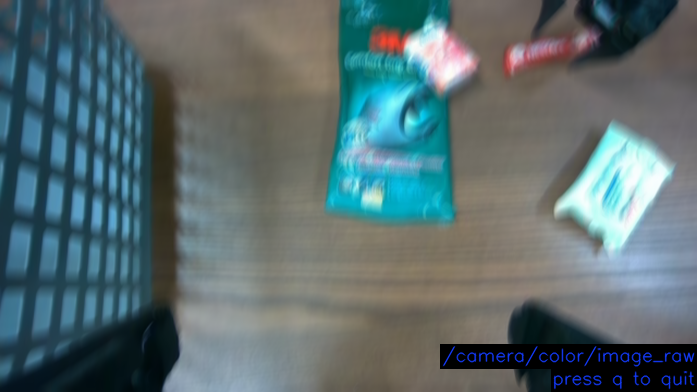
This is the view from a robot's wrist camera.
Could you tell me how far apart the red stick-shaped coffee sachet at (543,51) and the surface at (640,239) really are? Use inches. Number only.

9.5

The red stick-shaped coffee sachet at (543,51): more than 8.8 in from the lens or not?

yes

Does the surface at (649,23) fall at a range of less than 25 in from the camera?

yes

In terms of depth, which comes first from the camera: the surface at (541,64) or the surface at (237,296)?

surface at (237,296)

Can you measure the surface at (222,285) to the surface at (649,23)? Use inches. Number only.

19.7

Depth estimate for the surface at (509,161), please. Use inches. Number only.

16.0

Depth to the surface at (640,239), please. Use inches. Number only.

15.1

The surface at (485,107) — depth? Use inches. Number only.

16.7

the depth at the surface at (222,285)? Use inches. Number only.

14.9

